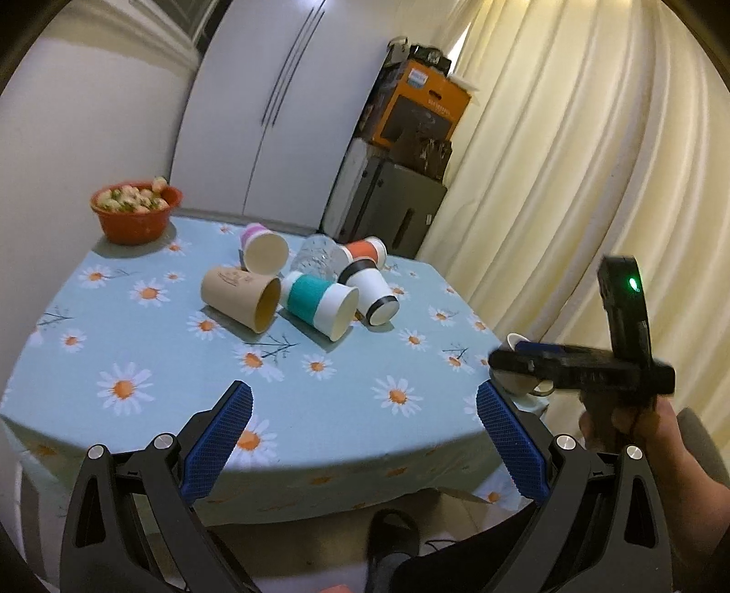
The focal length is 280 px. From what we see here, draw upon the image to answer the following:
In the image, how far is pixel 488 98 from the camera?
1108 mm

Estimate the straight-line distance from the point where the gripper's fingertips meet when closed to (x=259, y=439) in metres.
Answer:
0.154

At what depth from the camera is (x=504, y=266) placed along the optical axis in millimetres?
1065

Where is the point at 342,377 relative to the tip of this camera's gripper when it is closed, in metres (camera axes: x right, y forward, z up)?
(-0.027, 0.194, -0.050)

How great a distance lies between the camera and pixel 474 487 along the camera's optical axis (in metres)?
0.470

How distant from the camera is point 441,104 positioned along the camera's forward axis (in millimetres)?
1216

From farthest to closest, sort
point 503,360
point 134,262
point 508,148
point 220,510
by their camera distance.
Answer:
point 508,148
point 134,262
point 220,510
point 503,360

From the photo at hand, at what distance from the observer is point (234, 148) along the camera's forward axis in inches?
50.68

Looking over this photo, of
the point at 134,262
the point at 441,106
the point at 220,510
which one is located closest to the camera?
the point at 220,510

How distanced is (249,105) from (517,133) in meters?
1.371

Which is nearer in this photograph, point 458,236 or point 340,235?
point 458,236

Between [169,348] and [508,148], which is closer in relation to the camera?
[169,348]

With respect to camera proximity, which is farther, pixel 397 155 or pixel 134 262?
pixel 397 155

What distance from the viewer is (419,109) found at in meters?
1.218

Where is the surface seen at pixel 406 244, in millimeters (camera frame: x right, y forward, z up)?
(211, 1453, 321)

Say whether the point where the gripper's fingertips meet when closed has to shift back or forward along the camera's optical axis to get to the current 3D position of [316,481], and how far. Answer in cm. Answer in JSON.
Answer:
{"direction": "forward", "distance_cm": 11.2}

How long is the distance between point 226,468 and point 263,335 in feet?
0.581

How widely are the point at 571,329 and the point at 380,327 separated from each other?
0.739 m

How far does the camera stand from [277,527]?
43.8 centimetres

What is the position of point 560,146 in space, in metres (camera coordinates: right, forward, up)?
(0.759, 0.775, 0.622)

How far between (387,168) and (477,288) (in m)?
0.698

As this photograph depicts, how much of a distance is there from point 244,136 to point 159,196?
116.4cm

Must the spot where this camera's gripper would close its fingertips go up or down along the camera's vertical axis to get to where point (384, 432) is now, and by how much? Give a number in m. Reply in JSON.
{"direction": "down", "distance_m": 0.100}

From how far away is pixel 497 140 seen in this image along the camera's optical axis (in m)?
1.092

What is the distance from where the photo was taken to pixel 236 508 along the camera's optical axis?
243mm

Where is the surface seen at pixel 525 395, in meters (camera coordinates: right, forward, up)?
(0.283, 0.424, -0.160)

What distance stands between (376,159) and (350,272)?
43.94 inches
